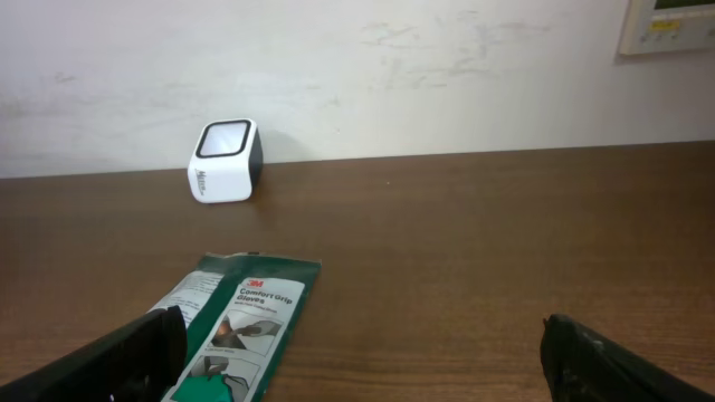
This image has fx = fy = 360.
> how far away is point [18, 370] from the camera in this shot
The estimated depth of point [18, 370] from the camera is 303 mm.
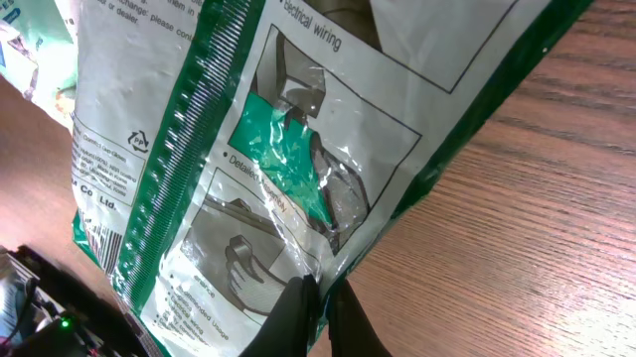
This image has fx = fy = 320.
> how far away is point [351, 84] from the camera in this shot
The estimated depth of point [351, 84] from the camera is 105 mm.
